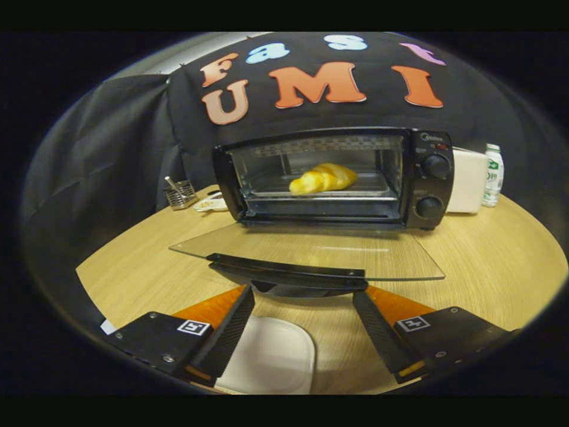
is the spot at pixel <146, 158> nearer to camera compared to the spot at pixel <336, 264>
no
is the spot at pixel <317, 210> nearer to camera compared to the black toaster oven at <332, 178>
no
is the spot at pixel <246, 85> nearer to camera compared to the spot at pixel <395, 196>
no
